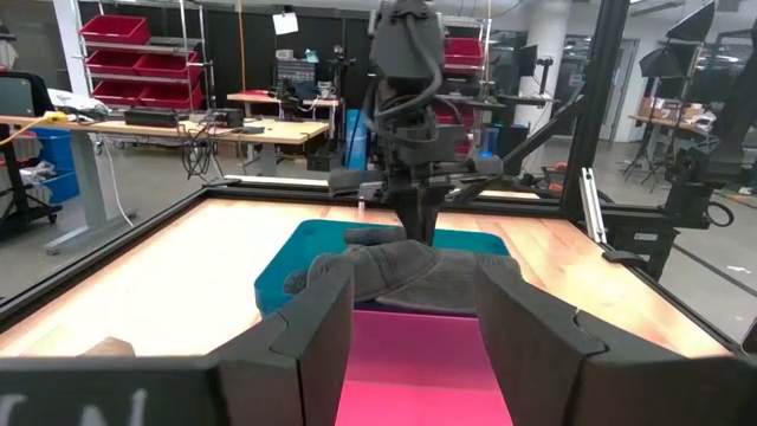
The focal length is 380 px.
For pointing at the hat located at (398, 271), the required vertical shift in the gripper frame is down.
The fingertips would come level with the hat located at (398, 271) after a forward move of 0.199 m.
